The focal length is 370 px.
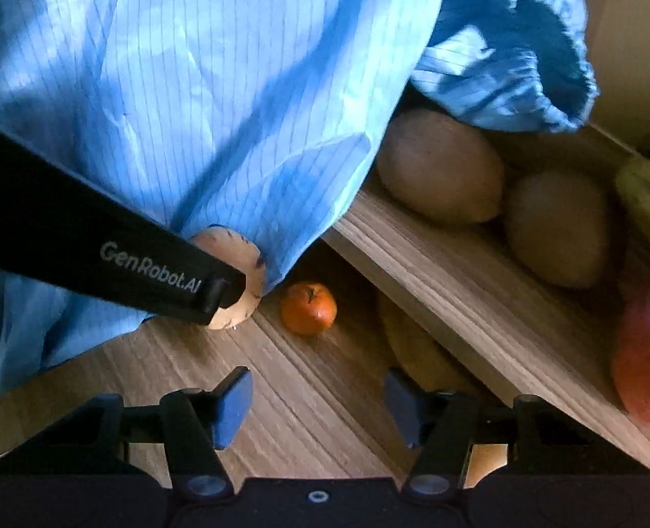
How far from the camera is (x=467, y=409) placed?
80mm

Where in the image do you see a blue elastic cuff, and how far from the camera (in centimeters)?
(518, 45), 12.5 centimeters

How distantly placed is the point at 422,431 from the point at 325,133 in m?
0.101

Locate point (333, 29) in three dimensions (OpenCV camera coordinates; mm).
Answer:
(3, -85, 120)

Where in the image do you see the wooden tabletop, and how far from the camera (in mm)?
(304, 391), 173 mm

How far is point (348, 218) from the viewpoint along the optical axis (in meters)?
0.168

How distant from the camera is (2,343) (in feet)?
0.415

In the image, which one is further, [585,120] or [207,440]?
[585,120]

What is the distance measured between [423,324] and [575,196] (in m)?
0.083

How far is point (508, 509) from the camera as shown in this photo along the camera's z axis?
0.045 meters

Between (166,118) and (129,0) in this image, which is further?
(166,118)

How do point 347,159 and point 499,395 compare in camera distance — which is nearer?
point 499,395

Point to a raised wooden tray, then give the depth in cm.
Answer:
(442,279), 14.7 cm

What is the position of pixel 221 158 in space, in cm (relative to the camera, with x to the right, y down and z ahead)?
(-4.0, -4.2, 14.3)

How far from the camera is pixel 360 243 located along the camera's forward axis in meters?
0.158

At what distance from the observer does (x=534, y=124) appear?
13.2 cm

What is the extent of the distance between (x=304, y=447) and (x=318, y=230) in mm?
94

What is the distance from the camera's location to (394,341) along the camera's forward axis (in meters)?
0.182

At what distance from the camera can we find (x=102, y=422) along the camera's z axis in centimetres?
6.8

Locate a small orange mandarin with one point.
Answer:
(308, 308)

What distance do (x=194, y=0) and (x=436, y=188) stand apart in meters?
0.122
